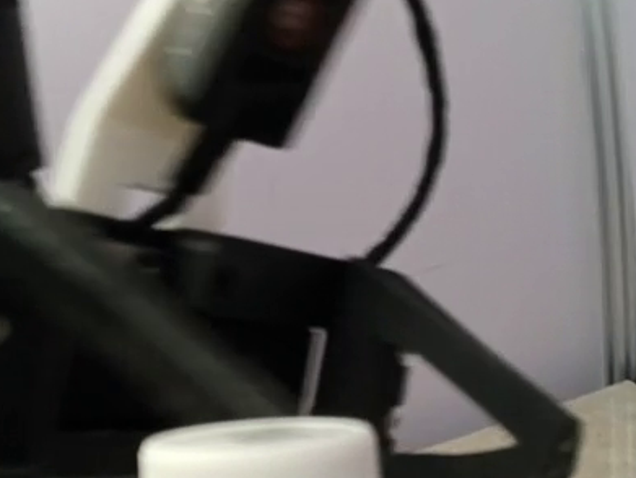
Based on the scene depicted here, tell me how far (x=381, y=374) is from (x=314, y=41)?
89mm

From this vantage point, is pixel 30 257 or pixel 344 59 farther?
pixel 344 59

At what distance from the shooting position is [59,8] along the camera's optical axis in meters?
0.71

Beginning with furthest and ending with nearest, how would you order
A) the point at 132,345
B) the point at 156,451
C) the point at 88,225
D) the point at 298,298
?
the point at 298,298 → the point at 88,225 → the point at 132,345 → the point at 156,451

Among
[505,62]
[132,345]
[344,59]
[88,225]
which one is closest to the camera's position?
[132,345]

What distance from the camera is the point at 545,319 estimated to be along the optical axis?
0.97m

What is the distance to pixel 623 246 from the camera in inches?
38.12

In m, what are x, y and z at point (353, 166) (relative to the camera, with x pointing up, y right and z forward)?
(0.073, 0.036, 0.842)

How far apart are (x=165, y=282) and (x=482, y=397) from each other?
81 mm

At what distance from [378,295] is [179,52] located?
82mm

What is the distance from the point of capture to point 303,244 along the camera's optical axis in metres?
0.83

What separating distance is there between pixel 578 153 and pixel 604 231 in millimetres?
101

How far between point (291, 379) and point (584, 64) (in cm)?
81.4

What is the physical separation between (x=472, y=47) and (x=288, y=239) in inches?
11.34

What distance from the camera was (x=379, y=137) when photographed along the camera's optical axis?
2.782 feet

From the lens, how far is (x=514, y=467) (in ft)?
0.61

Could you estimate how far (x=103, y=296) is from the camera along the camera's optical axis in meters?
0.12

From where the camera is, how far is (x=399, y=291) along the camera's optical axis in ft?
0.71

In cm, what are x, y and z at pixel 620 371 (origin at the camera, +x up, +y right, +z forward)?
(-16.5, 37.6, 100.1)

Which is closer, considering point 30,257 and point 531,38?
point 30,257

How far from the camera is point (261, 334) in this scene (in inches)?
8.45

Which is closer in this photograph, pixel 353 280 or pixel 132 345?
pixel 132 345

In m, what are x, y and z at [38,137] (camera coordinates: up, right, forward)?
(0.031, -0.086, 0.245)
